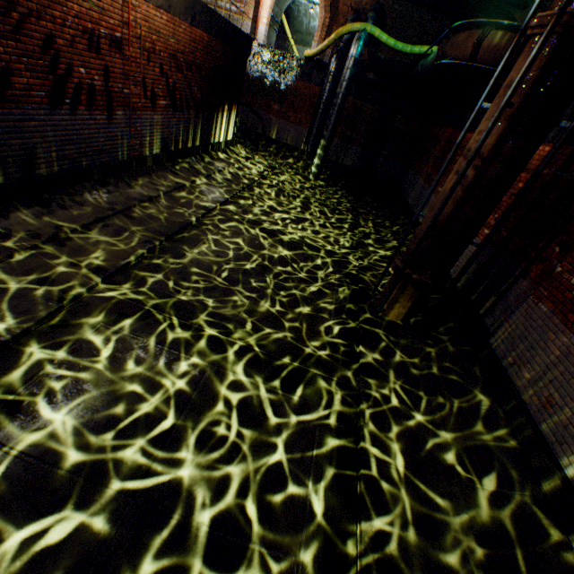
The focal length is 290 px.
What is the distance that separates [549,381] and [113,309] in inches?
274

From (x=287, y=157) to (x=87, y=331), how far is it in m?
17.1

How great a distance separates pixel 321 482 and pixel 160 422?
7.29 ft

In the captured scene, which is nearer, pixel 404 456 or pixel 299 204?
pixel 404 456

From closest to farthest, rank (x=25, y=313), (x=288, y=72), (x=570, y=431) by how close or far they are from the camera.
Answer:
(x=570, y=431)
(x=25, y=313)
(x=288, y=72)

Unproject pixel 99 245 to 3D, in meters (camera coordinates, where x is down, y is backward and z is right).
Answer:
(-0.86, -5.89, -3.86)

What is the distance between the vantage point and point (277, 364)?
4.95 m

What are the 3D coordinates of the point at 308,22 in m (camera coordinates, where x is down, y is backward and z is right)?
(-22.86, -24.84, 1.90)

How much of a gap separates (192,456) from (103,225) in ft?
17.3

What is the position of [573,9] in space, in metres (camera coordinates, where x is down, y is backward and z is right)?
(-3.71, -3.84, 3.83)

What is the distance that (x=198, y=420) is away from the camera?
13.1 feet

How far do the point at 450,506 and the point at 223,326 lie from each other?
4162 mm

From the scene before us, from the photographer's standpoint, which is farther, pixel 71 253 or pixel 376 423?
pixel 71 253

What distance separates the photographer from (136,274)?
5.76 metres

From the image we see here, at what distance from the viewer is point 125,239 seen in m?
6.38

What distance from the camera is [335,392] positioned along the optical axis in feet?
15.8

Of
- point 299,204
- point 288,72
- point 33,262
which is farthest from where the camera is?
point 288,72

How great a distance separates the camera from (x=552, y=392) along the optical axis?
4172 millimetres

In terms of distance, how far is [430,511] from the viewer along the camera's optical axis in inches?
138

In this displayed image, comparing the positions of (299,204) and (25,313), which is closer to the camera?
(25,313)

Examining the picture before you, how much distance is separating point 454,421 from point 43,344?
244 inches

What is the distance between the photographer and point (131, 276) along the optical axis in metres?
5.67

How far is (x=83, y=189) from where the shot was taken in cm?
661
